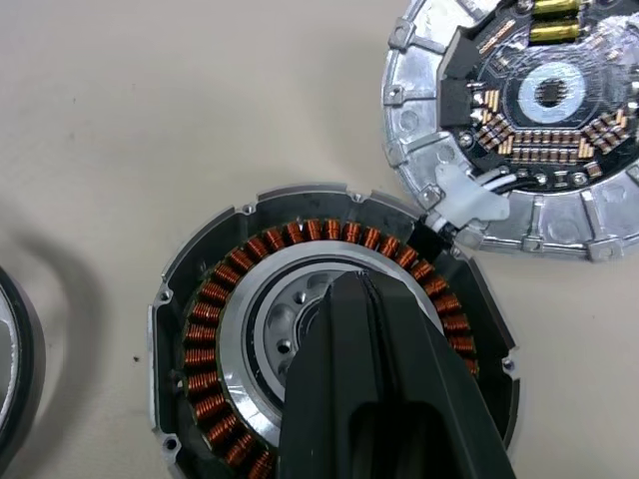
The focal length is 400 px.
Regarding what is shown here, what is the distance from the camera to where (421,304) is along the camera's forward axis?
0.331ft

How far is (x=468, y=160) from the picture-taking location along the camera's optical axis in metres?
0.104

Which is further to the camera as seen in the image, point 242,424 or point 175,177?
point 175,177

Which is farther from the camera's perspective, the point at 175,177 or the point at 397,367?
the point at 175,177

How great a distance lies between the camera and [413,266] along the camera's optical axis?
0.358 ft

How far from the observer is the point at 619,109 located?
0.302 feet

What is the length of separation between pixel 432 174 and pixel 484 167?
1.4 centimetres

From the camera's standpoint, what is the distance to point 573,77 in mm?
94

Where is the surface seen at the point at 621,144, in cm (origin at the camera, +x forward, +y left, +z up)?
(9.3, -7.3, 2.3)

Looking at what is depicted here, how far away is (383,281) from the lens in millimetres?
82

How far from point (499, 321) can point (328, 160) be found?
74mm

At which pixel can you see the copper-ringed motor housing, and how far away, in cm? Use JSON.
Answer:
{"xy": [215, 340], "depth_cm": 9.3}

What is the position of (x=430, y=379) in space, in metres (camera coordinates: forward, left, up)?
(0.060, -0.018, -0.021)

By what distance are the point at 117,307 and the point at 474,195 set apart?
10.1cm

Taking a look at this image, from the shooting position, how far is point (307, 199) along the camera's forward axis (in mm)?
111

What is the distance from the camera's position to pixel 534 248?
0.327ft

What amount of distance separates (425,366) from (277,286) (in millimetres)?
48
